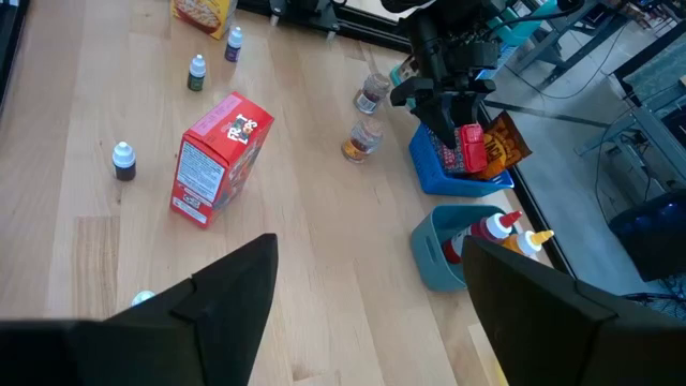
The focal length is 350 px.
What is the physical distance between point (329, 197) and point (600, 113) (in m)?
4.32

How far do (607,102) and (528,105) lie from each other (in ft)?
5.43

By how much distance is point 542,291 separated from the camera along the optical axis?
0.07 m

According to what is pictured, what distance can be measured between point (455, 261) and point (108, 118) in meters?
0.45

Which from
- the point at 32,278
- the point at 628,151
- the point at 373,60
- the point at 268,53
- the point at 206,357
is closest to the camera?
the point at 206,357

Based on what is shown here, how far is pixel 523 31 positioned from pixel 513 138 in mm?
159

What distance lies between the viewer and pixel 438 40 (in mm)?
478

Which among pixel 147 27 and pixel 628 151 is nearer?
pixel 147 27

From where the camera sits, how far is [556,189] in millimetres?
2480

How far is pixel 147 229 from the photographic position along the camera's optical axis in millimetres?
329

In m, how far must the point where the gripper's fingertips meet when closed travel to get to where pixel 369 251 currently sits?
0.33

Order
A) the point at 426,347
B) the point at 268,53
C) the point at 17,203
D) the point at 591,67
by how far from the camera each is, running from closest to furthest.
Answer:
the point at 17,203 < the point at 426,347 < the point at 268,53 < the point at 591,67

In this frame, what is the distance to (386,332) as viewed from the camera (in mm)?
384

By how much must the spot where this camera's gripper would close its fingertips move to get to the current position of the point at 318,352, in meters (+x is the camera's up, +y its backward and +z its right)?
(-0.140, -0.232, -0.033)

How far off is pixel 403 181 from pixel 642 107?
3087mm

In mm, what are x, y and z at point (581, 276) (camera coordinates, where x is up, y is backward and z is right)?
(-508, -2064, 1431)

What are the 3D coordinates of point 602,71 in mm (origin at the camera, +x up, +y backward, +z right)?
(1422, -4100, 3099)

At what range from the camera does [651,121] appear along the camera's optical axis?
8.318 feet

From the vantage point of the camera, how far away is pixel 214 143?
0.870ft

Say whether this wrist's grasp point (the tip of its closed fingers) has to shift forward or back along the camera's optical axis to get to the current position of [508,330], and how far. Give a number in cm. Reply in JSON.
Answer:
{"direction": "back", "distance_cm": 2.7}

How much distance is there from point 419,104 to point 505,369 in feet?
1.44

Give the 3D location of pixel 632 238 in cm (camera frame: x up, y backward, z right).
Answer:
(-33.5, -243.6, 205.3)

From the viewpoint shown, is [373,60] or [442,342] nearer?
[442,342]

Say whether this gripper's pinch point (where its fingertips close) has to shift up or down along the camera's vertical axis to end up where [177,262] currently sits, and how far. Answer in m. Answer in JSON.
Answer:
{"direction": "down", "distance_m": 0.048}

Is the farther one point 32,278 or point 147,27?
point 147,27

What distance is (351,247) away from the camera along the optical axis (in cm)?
42.1

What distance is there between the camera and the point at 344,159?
492 mm
